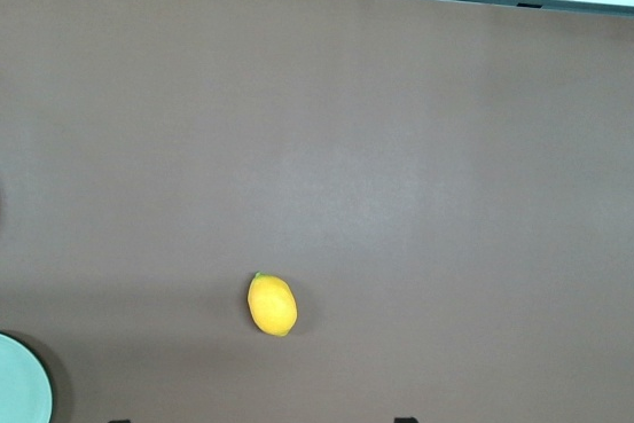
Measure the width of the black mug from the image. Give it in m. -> Not in view
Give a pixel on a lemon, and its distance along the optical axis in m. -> [271, 304], 0.576 m
